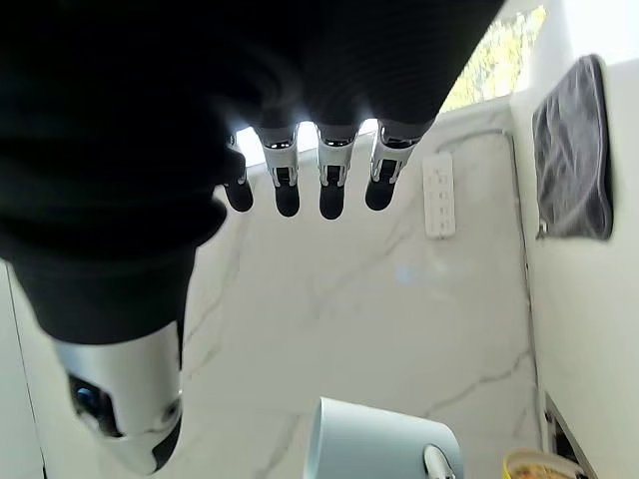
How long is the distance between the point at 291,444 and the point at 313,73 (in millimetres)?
1248

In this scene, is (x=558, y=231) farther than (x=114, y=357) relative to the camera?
Yes

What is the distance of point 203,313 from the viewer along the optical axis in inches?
47.30

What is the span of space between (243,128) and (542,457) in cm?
78.8

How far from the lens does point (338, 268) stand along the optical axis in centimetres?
96.8

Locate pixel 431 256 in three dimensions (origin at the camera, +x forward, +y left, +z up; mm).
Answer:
(859, -350, -2)

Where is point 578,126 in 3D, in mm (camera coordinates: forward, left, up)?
(369, -325, 154)

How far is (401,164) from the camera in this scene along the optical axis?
0.468 feet

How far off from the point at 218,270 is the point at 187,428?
687 millimetres

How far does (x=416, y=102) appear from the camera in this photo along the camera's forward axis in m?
0.08

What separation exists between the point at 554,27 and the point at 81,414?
2.102 ft

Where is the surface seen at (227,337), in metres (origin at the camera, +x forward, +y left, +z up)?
(1.165, 0.284, -0.302)

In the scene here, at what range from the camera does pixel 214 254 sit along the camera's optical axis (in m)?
1.16

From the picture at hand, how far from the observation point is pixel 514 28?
630 millimetres

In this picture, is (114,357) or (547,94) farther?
(547,94)

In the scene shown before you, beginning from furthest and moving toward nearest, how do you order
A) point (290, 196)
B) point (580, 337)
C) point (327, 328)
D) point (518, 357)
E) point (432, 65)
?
point (327, 328) > point (518, 357) > point (580, 337) > point (290, 196) > point (432, 65)

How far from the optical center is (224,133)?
2.50 inches

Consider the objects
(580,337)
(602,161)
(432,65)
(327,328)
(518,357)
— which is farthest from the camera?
(327,328)

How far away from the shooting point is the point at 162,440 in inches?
3.78

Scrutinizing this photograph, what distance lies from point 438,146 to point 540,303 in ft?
1.45

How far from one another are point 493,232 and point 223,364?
3.257ft

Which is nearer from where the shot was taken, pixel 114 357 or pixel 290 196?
pixel 114 357

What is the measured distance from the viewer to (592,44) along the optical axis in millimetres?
326
